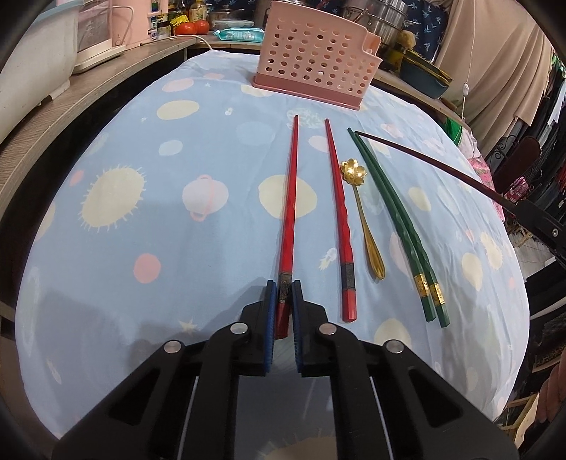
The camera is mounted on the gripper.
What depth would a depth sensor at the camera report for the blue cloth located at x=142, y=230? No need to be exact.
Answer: 127 mm
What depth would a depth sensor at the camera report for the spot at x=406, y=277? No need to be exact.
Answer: 152 mm
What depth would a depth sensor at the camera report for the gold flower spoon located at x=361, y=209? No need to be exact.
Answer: 182 mm
